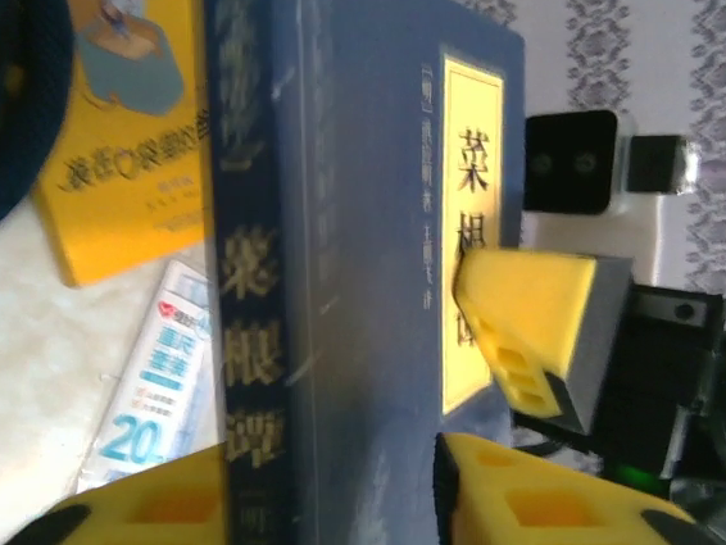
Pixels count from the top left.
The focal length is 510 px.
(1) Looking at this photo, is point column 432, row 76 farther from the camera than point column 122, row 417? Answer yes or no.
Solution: No.
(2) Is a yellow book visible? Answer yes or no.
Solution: Yes.
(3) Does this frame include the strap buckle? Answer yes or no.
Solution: No.
